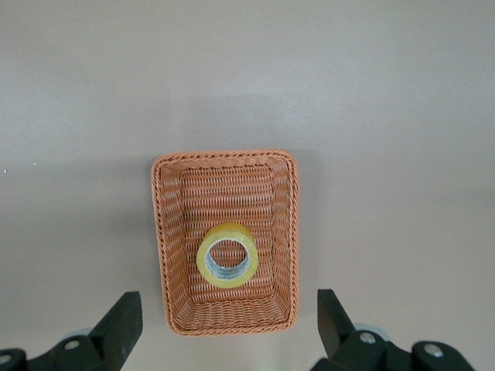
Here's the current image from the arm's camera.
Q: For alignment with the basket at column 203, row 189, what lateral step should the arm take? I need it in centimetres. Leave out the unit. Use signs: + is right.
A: -7.0
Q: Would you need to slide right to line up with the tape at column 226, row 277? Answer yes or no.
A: No.
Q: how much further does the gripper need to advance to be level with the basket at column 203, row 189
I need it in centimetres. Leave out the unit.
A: 39.5
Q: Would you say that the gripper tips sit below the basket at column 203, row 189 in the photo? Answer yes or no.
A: Yes.
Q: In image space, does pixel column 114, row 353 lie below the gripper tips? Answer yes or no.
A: Yes.
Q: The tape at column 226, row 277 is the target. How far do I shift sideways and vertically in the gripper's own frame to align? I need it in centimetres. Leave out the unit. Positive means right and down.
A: (-2.9, 15.5)
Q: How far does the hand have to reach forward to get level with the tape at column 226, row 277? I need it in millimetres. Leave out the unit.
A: 378
